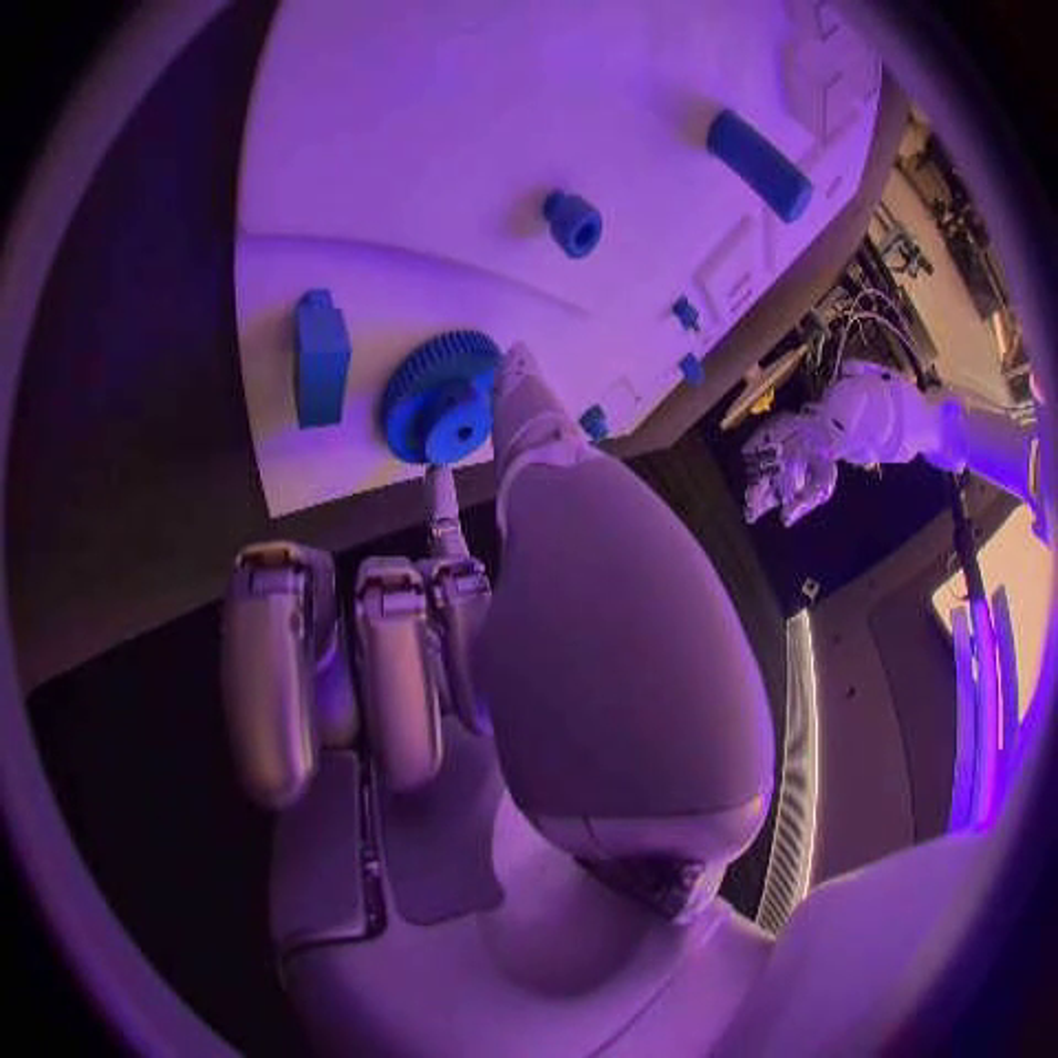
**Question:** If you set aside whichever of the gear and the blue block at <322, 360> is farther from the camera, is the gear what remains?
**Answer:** No

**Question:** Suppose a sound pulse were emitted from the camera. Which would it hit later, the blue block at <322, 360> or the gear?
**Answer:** The gear

